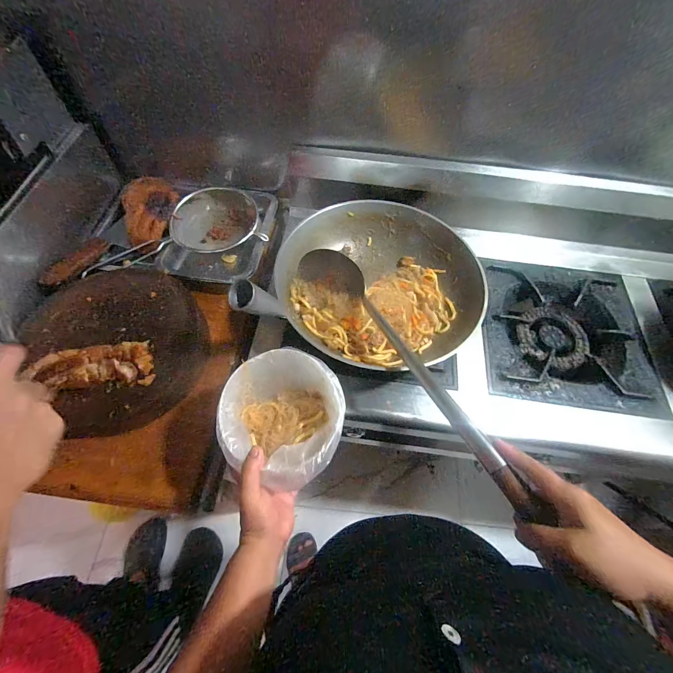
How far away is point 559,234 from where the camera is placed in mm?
813

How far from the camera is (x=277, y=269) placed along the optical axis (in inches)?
20.39

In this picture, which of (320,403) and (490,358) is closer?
(320,403)

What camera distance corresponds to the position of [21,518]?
921 mm

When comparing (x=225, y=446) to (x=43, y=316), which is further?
(x=43, y=316)

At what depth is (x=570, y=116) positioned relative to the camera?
69.9 cm

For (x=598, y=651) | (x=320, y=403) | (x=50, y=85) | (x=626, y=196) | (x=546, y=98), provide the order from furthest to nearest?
(x=546, y=98)
(x=626, y=196)
(x=50, y=85)
(x=320, y=403)
(x=598, y=651)

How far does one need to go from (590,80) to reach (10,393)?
1067mm

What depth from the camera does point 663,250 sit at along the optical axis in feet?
2.06

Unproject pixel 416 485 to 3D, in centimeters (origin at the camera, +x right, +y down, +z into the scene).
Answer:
(31.5, 58.7, 127.3)

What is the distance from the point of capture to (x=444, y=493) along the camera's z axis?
1238 mm

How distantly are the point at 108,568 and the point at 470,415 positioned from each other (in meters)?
1.32

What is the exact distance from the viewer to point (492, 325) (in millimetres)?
586

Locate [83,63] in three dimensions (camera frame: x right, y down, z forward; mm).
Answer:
(-475, -512, 606)

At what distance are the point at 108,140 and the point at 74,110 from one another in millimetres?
66

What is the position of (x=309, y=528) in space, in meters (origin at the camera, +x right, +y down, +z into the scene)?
(-0.102, 0.736, 1.240)

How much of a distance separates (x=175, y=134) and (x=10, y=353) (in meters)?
0.63

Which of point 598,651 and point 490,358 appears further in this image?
point 490,358

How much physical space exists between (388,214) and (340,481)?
3.485 feet

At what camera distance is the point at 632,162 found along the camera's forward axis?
66.9 centimetres

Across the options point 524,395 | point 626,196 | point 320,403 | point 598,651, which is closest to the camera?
point 598,651

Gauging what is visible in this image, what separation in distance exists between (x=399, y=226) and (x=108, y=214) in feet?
1.95

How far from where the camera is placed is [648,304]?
2.077 feet
